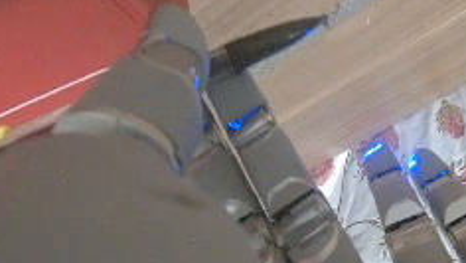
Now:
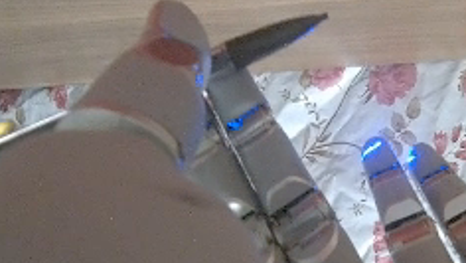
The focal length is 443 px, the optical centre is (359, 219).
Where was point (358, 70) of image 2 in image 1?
[346, 153]
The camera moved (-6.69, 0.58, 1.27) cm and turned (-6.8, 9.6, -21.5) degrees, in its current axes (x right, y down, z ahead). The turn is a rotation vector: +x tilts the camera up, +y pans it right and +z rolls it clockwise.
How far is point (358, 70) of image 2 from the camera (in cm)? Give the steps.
Match in image 1: (346, 153)
Lens distortion: small, but non-square pixels can throw off triangulation
Estimated depth ≈ 55.0 cm
